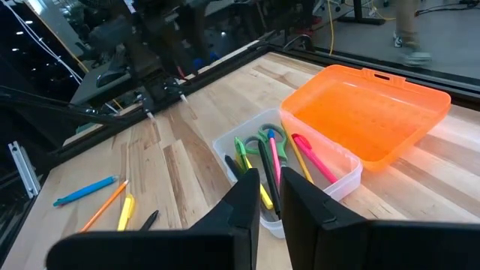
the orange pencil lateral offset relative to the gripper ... left 24.6 cm
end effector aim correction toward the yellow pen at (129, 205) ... left 20.5 cm, down 19.6 cm
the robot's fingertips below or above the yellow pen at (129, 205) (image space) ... above
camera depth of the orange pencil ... 46.5 cm
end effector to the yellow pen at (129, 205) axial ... 24.3 cm
